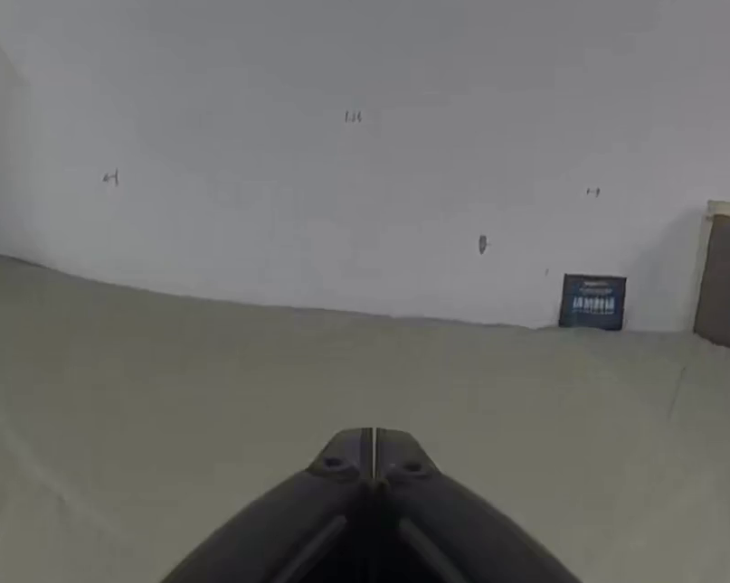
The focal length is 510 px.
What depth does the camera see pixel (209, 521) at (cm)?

About 48.7 cm.

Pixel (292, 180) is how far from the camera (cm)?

About 120.3 cm.

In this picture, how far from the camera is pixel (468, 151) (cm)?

About 115.8 cm.

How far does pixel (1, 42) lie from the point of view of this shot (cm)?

About 115.4 cm.

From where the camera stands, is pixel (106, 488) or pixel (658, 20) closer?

Pixel (106, 488).

